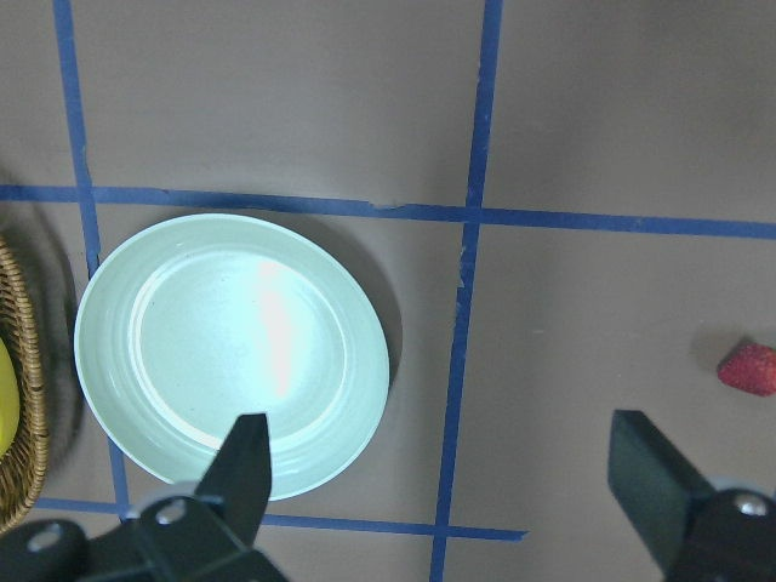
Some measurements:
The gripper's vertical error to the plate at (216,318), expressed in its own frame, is 0.022m down.
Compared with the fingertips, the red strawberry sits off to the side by 0.200m right.
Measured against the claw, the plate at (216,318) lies left.
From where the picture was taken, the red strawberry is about 0.348m away.
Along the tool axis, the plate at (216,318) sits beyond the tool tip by 0.202m.
